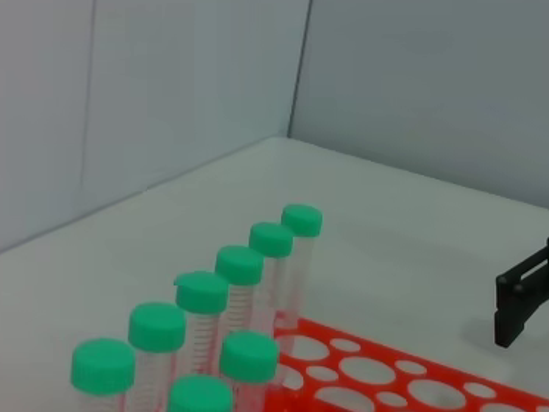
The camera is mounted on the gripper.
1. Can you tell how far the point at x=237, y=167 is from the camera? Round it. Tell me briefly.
Close to 0.87 metres.
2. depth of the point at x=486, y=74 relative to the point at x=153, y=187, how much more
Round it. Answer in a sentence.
Depth difference is 0.14 metres.
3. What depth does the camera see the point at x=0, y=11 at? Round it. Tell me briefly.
Looks like 0.56 metres.
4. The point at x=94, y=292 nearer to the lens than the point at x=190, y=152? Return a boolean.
true
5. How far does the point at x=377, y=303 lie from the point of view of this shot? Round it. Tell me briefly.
About 0.64 metres from the camera.
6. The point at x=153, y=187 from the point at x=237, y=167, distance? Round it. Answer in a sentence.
I'd say 0.12 metres.
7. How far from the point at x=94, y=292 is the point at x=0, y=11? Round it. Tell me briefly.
Approximately 0.18 metres.
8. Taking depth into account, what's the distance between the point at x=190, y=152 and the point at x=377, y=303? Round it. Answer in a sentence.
It's about 0.26 metres.
